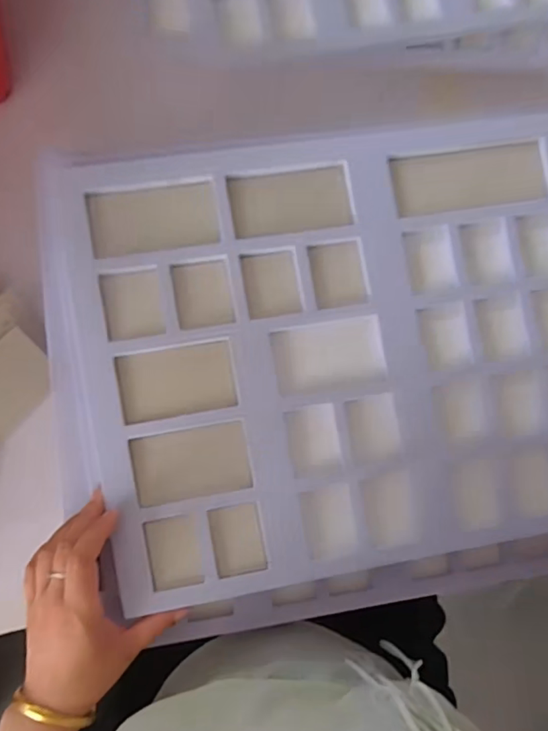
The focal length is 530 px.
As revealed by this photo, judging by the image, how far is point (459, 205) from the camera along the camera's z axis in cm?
48.1

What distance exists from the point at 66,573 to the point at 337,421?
0.232 m

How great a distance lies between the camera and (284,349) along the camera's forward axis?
43.2 centimetres

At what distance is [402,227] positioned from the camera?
468 mm

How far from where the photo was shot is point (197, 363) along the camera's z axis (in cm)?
42.4

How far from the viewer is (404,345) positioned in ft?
1.457

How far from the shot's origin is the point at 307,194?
1.528 feet

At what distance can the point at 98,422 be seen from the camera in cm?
40.5

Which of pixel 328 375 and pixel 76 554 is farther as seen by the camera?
pixel 328 375

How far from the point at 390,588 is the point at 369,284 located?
25.7 cm

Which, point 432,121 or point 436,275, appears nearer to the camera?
point 436,275

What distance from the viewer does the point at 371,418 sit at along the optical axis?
42.7cm

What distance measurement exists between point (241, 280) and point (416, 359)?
6.10 inches

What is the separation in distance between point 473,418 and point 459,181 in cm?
20.0

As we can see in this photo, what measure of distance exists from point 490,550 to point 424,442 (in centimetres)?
13.9

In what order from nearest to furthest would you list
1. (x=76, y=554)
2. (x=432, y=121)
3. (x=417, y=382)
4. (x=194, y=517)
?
(x=76, y=554), (x=194, y=517), (x=417, y=382), (x=432, y=121)

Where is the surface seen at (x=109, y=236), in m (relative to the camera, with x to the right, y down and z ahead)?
(-0.129, -0.096, 0.437)

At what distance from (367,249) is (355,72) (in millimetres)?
201

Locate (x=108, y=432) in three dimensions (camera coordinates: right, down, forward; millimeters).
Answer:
(-127, 54, 403)

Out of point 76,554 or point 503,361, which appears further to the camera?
point 503,361

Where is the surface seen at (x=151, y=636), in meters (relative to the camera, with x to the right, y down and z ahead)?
(-0.093, 0.207, 0.372)

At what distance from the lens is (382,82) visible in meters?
0.560

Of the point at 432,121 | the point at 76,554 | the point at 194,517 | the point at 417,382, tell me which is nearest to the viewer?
the point at 76,554
